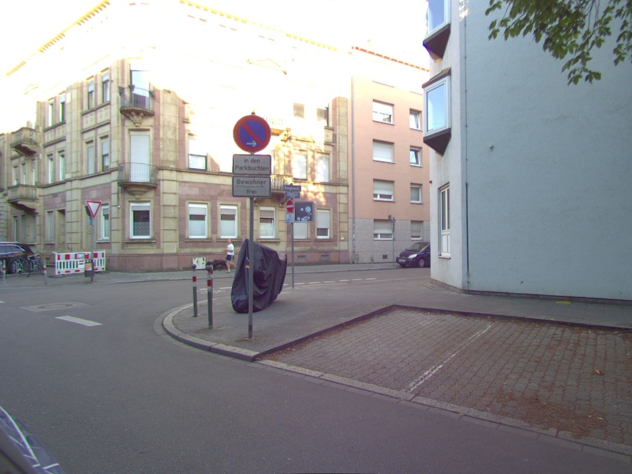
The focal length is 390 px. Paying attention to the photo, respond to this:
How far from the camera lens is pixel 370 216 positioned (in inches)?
1060

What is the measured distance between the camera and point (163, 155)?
20342 millimetres

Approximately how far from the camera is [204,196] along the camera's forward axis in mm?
21371

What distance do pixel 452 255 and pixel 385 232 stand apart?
17.1 m

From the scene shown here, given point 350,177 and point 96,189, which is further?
point 350,177

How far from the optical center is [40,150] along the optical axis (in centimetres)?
2641

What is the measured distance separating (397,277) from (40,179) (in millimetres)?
23785

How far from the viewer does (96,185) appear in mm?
21902

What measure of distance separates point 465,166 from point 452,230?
183cm

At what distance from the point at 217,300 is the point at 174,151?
1223 centimetres

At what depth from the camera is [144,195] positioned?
20001 mm

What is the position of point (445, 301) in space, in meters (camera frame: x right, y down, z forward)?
(2.90, 1.41, 8.68)

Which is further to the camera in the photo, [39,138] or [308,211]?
[39,138]

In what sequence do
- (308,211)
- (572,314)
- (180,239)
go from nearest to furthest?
(572,314), (308,211), (180,239)

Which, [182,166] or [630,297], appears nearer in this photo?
[630,297]

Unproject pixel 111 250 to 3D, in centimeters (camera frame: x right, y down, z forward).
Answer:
(-1039, 67, 2055)

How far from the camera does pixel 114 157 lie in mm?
20465

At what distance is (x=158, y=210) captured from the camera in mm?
20195

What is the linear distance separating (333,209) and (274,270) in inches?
662

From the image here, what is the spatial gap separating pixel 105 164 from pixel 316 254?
1280 cm

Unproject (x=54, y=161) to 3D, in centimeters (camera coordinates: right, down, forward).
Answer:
(-1632, -458, 2537)

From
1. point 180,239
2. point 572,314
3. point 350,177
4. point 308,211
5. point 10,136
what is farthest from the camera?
point 10,136

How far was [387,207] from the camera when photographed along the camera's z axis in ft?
91.0
